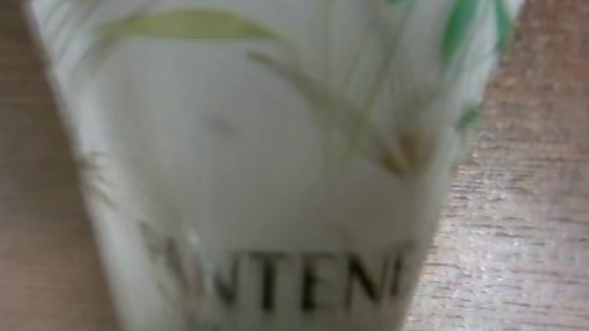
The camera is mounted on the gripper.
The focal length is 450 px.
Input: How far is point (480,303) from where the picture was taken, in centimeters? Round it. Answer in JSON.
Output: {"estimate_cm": 11}
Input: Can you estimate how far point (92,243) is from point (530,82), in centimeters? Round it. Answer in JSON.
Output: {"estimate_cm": 9}
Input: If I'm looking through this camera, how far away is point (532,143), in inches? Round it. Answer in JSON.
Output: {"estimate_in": 4}
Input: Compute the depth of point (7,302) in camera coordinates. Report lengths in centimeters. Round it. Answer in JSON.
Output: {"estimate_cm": 10}
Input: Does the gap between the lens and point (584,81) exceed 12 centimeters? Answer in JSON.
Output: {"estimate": false}
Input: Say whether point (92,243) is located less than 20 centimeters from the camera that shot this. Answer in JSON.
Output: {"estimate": true}
